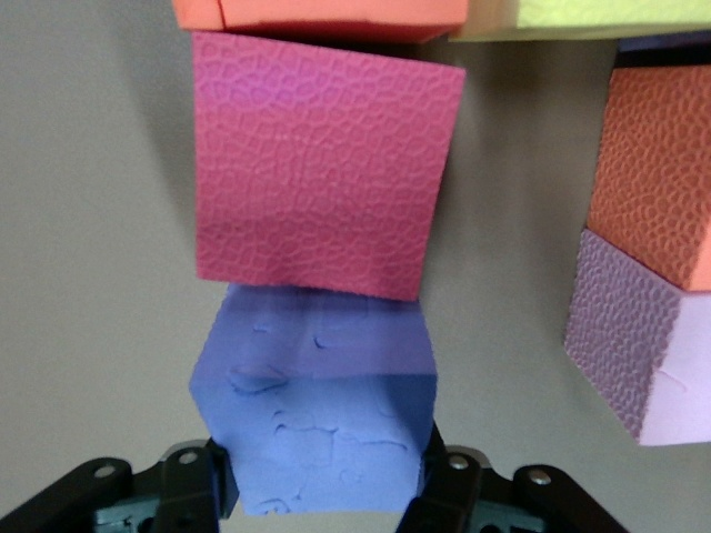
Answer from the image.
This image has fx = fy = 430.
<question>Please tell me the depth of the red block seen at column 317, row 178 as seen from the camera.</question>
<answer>About 10.3 centimetres</answer>
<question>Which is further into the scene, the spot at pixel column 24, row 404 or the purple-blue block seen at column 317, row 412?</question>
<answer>The spot at pixel column 24, row 404</answer>
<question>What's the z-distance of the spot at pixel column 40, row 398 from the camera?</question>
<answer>About 20.1 centimetres</answer>
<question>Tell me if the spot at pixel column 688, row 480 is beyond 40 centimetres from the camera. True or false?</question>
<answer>False</answer>
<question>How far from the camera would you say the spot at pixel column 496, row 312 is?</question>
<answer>About 19.0 centimetres</answer>
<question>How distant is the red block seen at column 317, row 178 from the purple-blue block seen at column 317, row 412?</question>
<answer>About 6.0 centimetres</answer>
